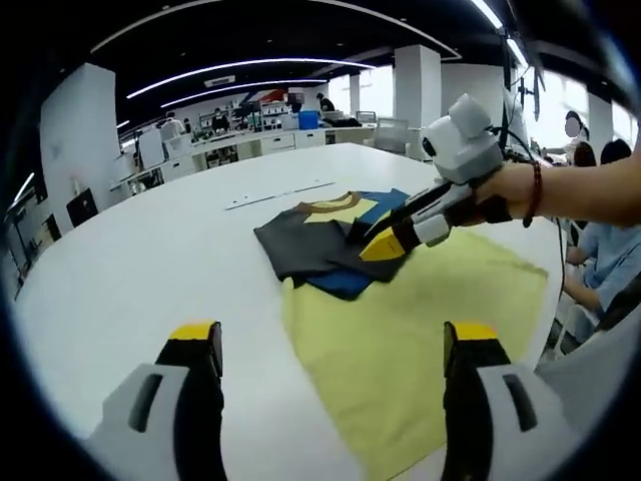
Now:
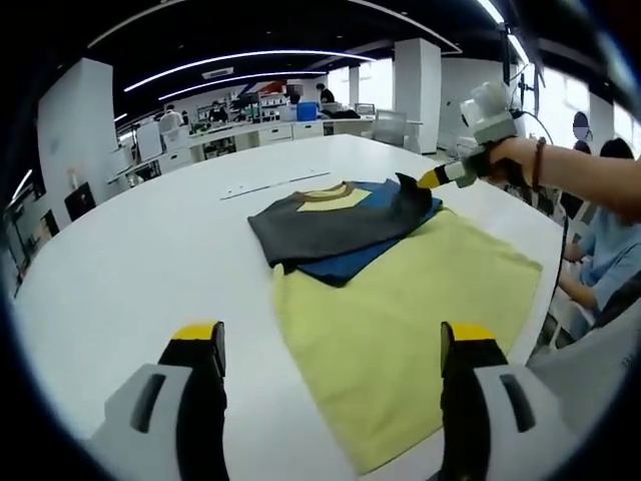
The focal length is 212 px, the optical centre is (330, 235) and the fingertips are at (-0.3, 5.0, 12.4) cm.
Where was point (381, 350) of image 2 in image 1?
[393, 364]
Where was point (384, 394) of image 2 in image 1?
[398, 407]
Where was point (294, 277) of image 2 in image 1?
[304, 290]
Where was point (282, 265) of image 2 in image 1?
[292, 278]
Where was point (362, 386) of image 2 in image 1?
[375, 399]
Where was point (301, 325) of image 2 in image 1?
[313, 339]
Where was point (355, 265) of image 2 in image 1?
[364, 278]
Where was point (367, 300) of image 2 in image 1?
[378, 313]
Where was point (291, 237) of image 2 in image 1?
[300, 250]
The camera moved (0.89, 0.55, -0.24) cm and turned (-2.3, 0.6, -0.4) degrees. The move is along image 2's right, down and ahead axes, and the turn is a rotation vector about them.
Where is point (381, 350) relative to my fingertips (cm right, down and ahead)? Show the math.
In image 1: (393, 364)
Lens distortion: too large to triangulate
Depth ≈ 16.5 cm
Right of the camera ≈ 4.5 cm
Down from the camera ≈ 10.3 cm
Offset = (right, down, depth) − fingertips = (4.5, 10.3, 16.5) − (-0.3, 5.0, 12.4) = (4.8, 5.3, 4.1) cm
Between the fingers? no
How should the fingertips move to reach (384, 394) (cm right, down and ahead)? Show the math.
In image 1: (398, 407)
Lens distortion: too large to triangulate
Depth ≈ 13.0 cm
Right of the camera ≈ 4.4 cm
Down from the camera ≈ 12.8 cm
Offset = (right, down, depth) − fingertips = (4.4, 12.8, 13.0) − (-0.3, 5.0, 12.4) = (4.7, 7.8, 0.6) cm
Between the fingers? no
